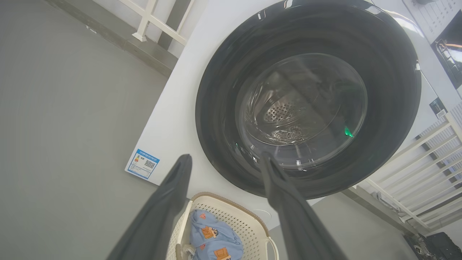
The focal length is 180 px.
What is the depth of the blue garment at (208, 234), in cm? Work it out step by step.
True size ≈ 12.6 cm
Opposite edges: (190, 234), (236, 234)
Size in the image = 236 - 190 = 46 px
Distance from the camera = focal length * true size / size in the image = 180 * 12.6 / 46 = 49.3 cm
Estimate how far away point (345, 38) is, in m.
0.306
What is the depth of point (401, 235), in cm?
156.2
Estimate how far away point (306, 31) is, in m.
0.303
